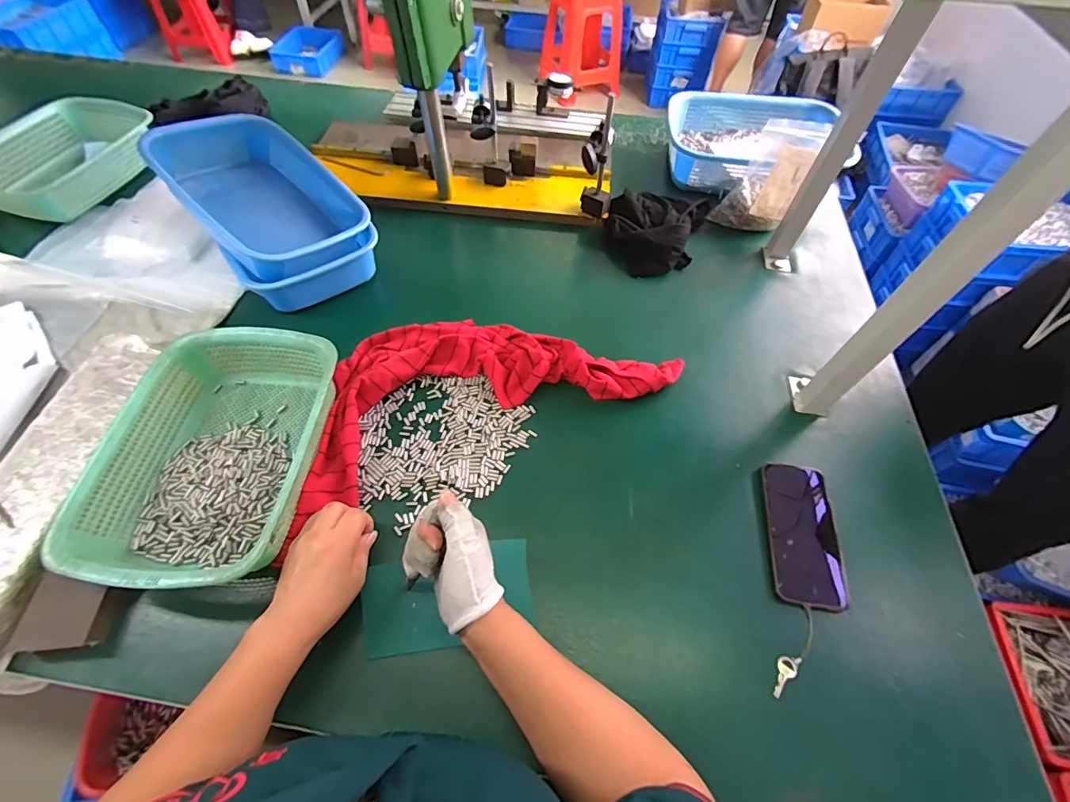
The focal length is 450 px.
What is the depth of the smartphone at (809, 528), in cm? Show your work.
Edges: (789, 465), (814, 609)
True size across the line of sight ≈ 16.7 cm
Apparent size = sqrt((814 - 789)^2 + (609 - 465)^2) = 146 px
Distance from the camera = focal length * true size / apparent size = 450 * 16.7 / 146 = 51.5 cm
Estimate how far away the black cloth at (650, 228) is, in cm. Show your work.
Edges: (604, 221), (704, 221)
True size across the line of sight ≈ 17.5 cm
Apparent size = 704 - 604 = 100 px
Distance from the camera = focal length * true size / apparent size = 450 * 17.5 / 100 = 78.8 cm
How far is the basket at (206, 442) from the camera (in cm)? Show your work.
Edges: (45, 567), (335, 348)
True size across the line of sight ≈ 41.4 cm
Apparent size = sqrt((335 - 45)^2 + (567 - 348)^2) = 363 px
Distance from the camera = focal length * true size / apparent size = 450 * 41.4 / 363 = 51.3 cm
